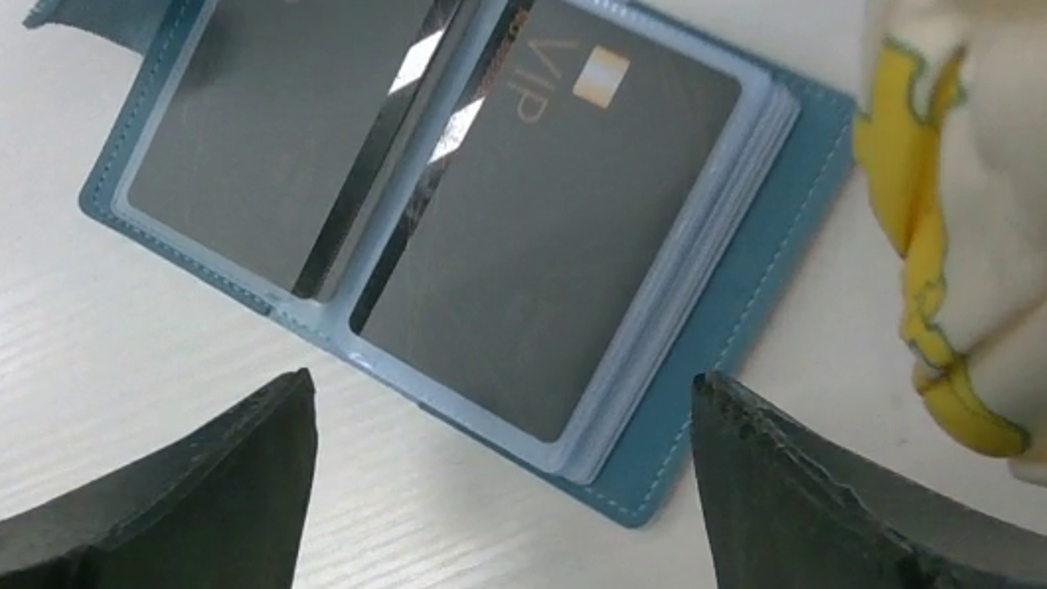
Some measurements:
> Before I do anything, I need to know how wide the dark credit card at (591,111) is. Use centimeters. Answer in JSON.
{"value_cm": 5.4}
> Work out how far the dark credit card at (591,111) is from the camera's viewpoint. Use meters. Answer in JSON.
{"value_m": 0.184}
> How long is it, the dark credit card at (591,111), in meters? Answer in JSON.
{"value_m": 0.086}
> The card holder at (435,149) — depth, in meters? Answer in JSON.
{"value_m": 0.191}
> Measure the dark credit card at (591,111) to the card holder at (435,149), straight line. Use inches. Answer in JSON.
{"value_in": 1.4}
